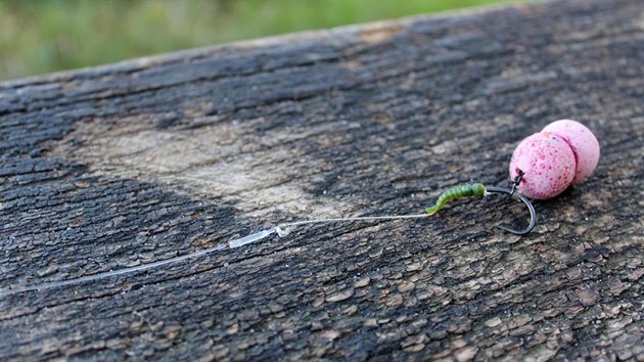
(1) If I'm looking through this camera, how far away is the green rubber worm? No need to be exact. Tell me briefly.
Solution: Around 224 mm.
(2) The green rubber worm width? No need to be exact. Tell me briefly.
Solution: Somewhere near 3 mm.
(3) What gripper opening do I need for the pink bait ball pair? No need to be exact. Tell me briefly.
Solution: The pink bait ball pair: about 13 mm.
